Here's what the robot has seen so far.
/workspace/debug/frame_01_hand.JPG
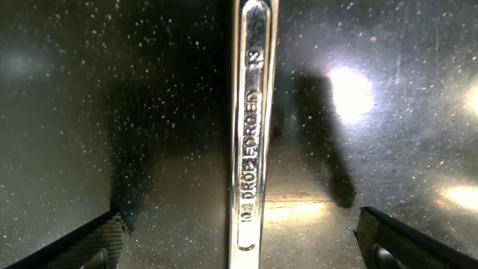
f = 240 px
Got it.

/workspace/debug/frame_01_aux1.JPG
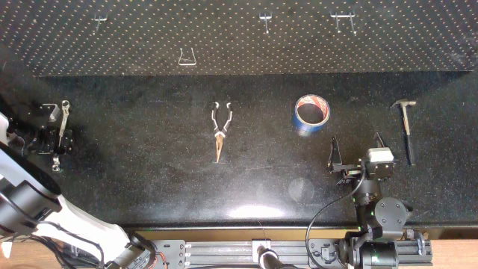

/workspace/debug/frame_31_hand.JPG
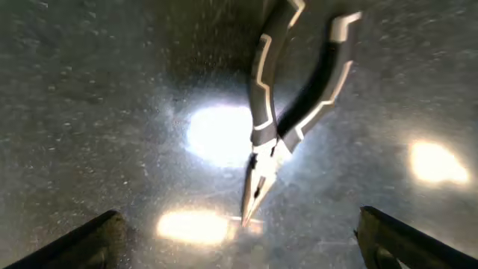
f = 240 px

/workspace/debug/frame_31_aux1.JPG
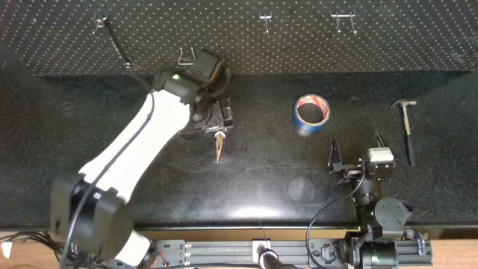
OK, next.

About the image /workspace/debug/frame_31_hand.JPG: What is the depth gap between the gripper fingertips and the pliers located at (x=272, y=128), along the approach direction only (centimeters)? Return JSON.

{"estimate_cm": 9.0}

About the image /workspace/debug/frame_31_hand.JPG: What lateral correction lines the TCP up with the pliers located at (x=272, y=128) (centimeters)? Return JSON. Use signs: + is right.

{"right_cm": 2.2}

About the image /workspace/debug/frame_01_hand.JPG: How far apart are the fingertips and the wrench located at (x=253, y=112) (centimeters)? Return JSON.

{"estimate_cm": 4.6}

